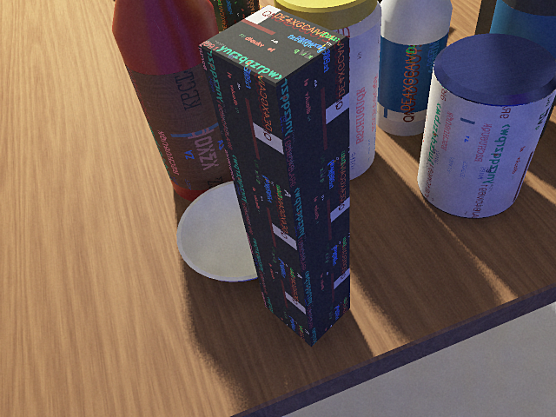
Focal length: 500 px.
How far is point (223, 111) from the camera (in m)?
0.206
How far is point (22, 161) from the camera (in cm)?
46.7
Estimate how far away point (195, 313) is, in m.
0.339
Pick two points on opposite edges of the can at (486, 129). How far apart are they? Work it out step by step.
Real size ≈ 12.5 cm
Edge pixels: (474, 218), (501, 34)
Apparent size = √((501 - 474)² + (218 - 34)²) = 186 px
